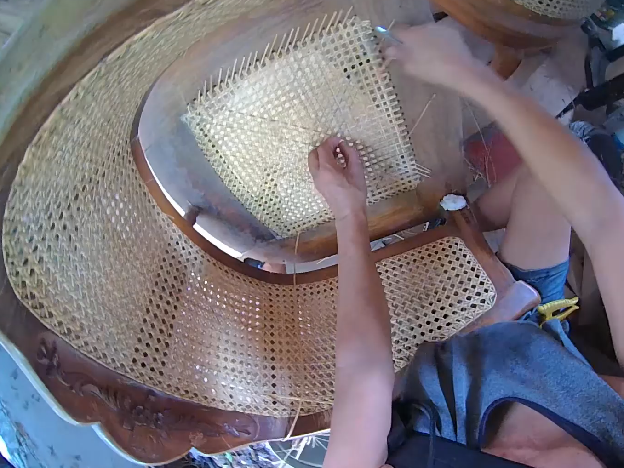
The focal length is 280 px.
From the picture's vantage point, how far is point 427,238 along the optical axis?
53.6 cm

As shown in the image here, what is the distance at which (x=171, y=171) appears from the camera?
47.4 centimetres

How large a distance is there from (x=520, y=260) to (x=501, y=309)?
0.358 feet

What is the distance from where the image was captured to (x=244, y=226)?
0.579 metres

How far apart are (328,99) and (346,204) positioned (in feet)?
0.545

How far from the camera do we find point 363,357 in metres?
0.323

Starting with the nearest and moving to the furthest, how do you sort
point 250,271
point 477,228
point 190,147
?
point 190,147 < point 477,228 < point 250,271

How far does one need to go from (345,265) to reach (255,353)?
22.7 centimetres

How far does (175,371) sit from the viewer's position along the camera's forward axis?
0.333 metres

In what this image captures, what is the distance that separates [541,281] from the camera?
0.366m

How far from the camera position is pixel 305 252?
2.106 ft

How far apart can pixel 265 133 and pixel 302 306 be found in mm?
334

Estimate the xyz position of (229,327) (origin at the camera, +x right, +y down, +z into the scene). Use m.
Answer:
(-0.146, 0.159, 0.457)

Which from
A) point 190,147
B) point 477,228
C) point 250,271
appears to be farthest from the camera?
point 250,271

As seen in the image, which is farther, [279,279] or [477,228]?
[279,279]

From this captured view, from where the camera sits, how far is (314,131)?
43.9 centimetres

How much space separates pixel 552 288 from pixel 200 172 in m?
0.673

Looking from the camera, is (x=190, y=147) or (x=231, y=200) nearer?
(x=190, y=147)

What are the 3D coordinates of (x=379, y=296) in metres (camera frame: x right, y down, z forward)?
(0.094, 0.089, 0.384)

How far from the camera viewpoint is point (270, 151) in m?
0.460

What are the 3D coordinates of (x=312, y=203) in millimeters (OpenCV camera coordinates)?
(0, -60, 550)

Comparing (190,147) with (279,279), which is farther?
(279,279)

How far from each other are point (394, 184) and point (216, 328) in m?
0.416
